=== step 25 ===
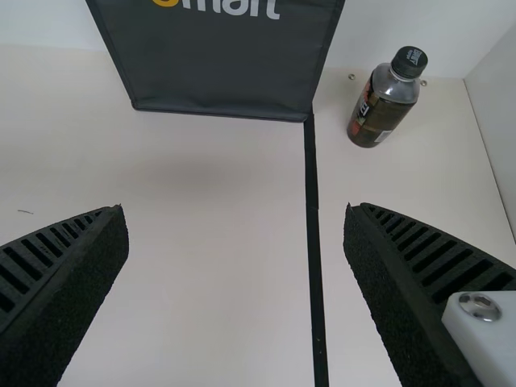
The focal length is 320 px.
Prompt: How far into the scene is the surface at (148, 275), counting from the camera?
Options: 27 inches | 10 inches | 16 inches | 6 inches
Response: 16 inches

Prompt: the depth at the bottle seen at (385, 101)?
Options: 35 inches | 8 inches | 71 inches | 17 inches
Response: 17 inches

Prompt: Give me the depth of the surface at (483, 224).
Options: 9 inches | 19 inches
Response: 19 inches

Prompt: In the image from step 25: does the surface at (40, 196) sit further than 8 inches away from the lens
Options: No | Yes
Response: Yes

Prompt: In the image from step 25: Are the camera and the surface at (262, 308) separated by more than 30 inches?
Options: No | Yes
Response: No

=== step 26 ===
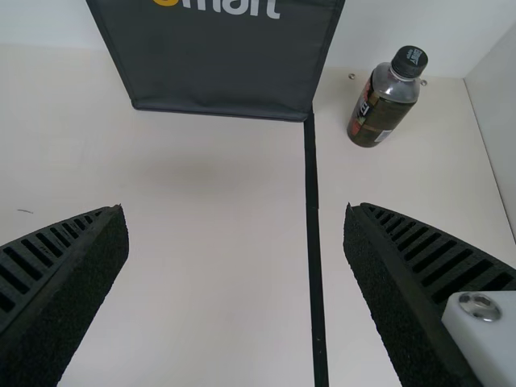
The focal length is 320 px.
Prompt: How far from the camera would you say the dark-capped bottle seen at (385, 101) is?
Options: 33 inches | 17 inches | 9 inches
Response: 17 inches

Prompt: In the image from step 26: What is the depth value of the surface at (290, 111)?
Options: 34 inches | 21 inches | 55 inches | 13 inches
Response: 21 inches

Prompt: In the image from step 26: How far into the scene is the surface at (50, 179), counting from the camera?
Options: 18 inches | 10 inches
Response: 18 inches

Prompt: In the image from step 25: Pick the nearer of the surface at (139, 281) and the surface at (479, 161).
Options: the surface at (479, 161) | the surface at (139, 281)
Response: the surface at (139, 281)

